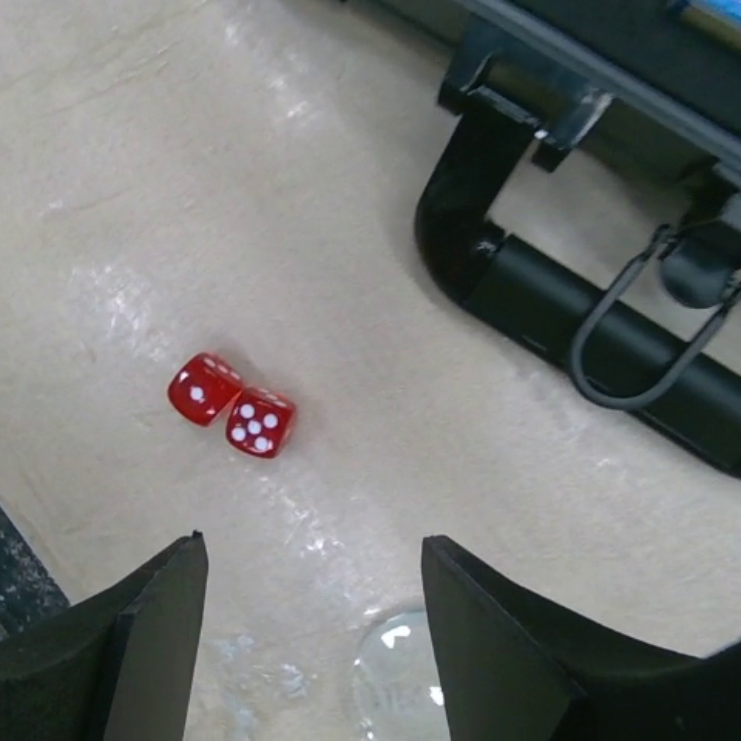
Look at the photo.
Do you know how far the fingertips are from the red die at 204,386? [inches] 3.0
